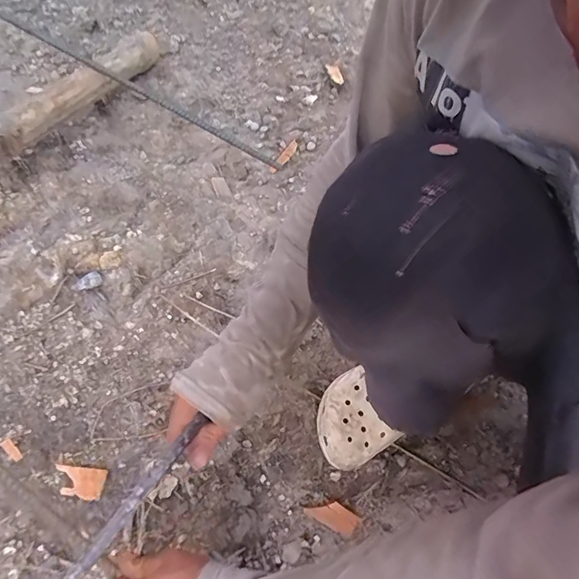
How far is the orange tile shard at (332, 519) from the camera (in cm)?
56.7
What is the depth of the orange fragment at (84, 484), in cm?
50.1
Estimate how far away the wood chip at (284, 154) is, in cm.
78.2
